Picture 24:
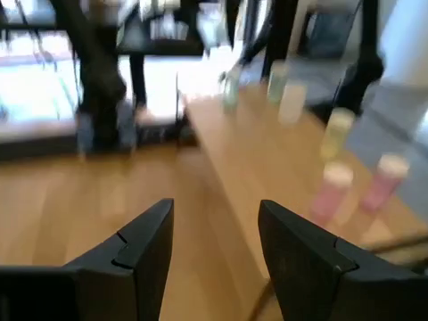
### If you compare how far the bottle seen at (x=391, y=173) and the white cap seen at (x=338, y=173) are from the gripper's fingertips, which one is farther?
The bottle.

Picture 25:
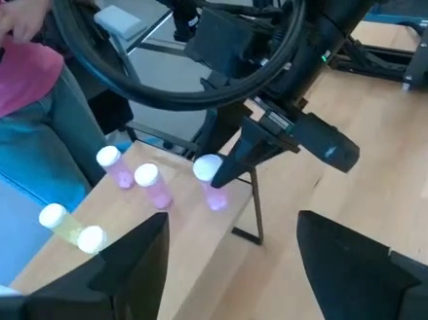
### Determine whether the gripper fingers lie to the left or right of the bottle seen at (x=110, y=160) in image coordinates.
Right.

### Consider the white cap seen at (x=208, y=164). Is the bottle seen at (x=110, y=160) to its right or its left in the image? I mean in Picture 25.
Left.

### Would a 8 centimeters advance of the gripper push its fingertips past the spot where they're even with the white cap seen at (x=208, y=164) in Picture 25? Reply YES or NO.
NO.

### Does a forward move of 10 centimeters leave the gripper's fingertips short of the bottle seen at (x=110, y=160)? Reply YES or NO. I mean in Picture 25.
YES.

